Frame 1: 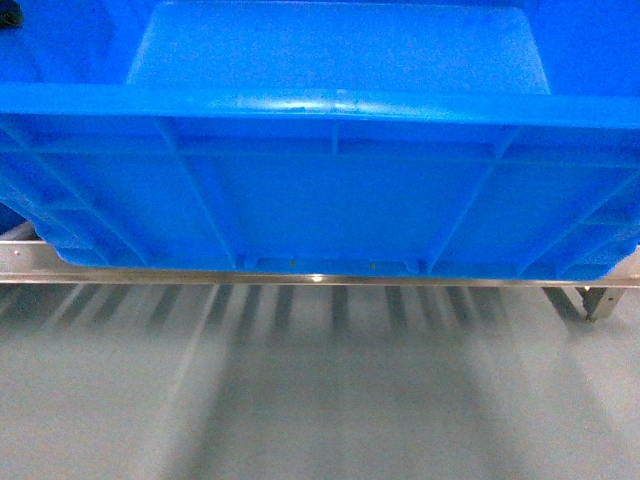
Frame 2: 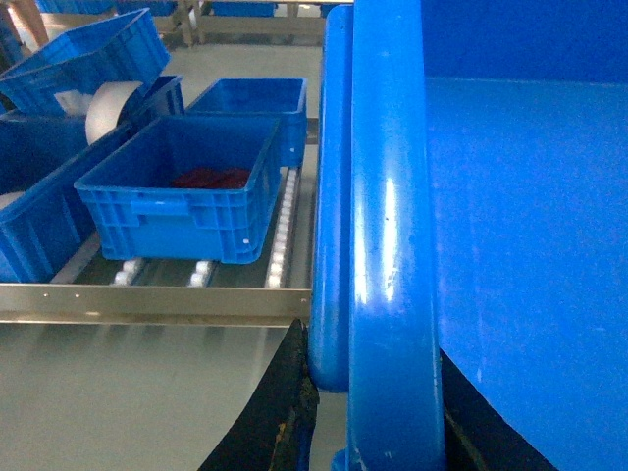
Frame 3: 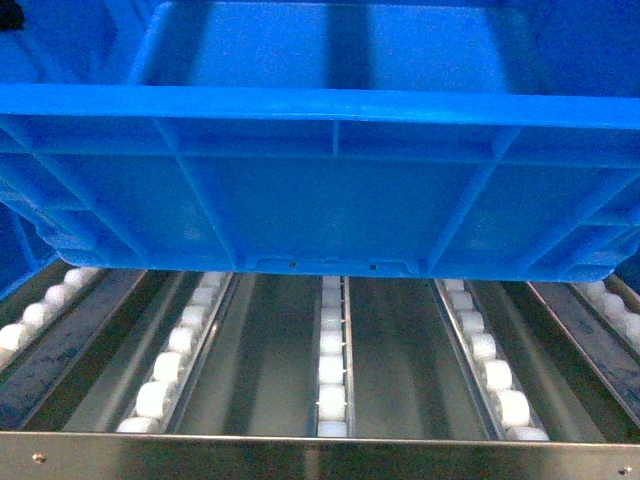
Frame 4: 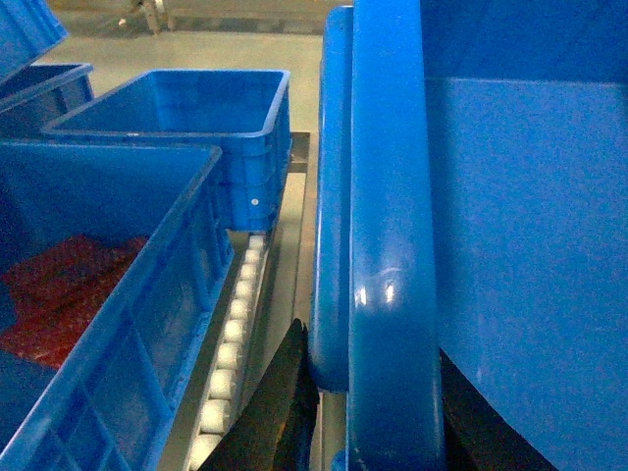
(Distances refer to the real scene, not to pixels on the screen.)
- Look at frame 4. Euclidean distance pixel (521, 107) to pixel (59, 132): 56 centimetres.
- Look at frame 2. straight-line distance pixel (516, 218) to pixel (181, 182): 88 centimetres.
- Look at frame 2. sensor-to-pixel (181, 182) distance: 98 centimetres.
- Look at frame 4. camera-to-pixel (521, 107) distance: 27 centimetres.
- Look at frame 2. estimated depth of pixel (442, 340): 22 centimetres.
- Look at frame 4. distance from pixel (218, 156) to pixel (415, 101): 43 centimetres.
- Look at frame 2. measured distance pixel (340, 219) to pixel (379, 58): 4 centimetres.
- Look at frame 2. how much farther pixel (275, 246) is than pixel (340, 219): 75 centimetres.
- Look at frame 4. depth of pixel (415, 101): 8 centimetres.
